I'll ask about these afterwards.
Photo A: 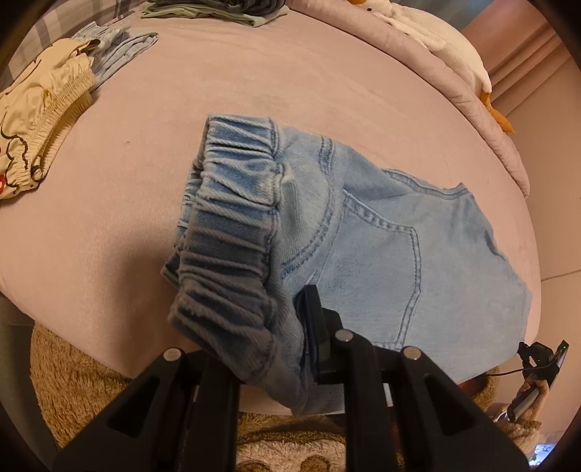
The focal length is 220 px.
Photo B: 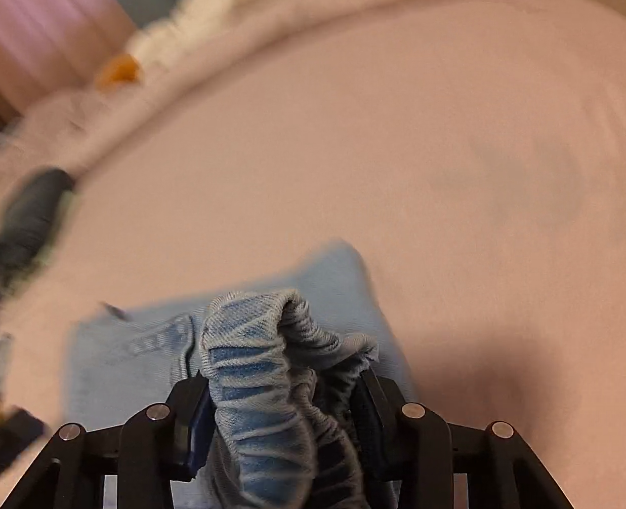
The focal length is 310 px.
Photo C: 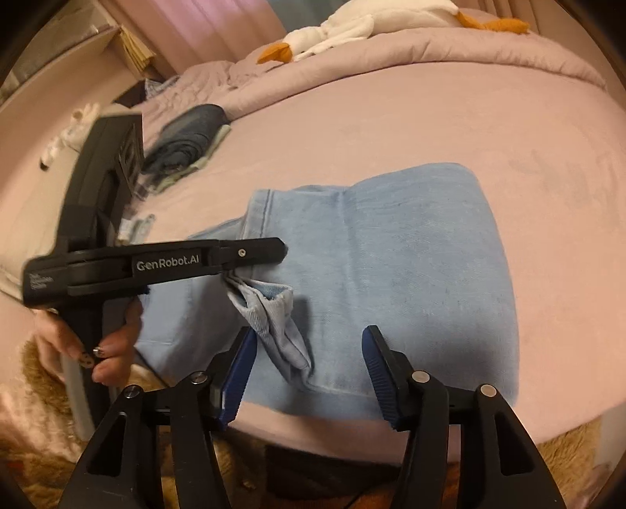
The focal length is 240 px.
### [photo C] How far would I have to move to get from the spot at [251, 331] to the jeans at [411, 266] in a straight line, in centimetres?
~11.8 centimetres

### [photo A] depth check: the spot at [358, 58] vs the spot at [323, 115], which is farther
The spot at [358, 58] is the farther one.

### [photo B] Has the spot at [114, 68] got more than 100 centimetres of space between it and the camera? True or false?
false

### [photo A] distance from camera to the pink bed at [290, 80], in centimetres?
Estimated at 19.0 centimetres.

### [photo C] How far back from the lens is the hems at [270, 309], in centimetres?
Somewhere near 13.9 centimetres.

